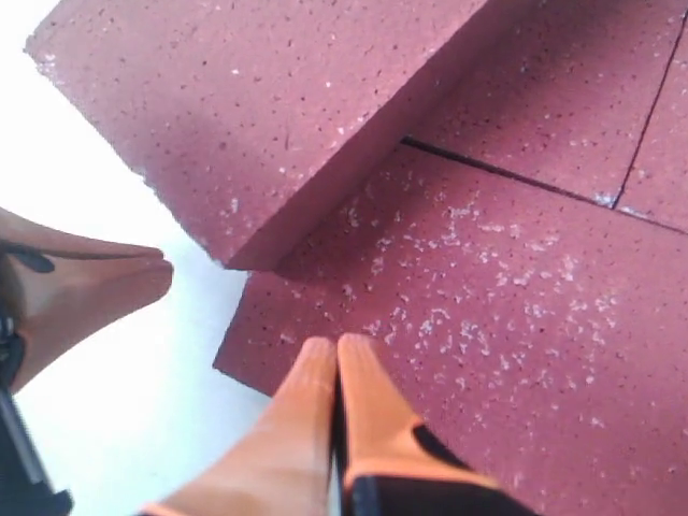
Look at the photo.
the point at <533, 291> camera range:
20 cm
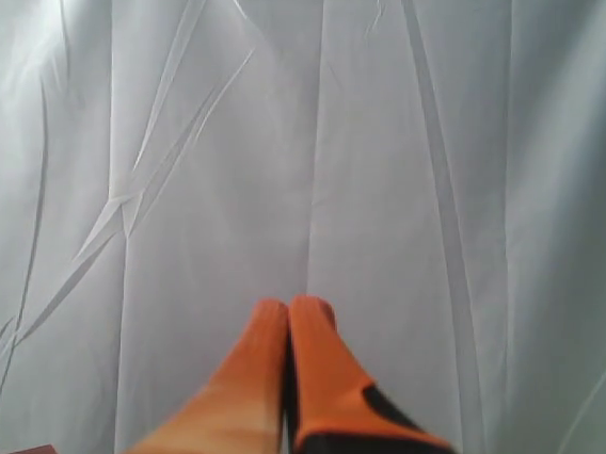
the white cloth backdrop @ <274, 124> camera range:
69 cm
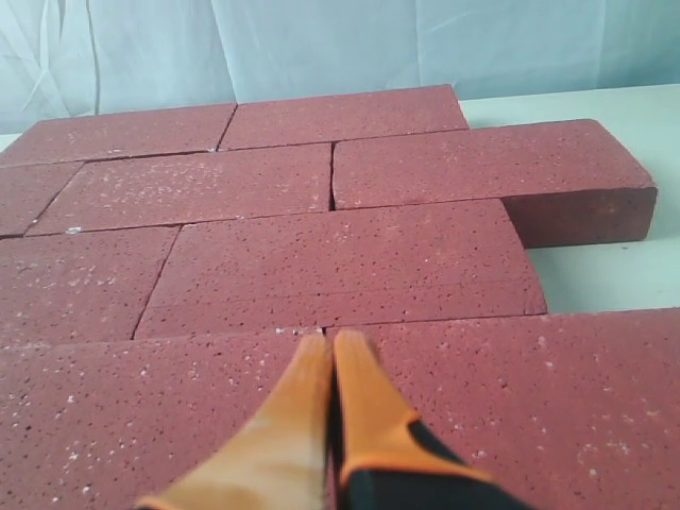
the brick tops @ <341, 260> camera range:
34 cm
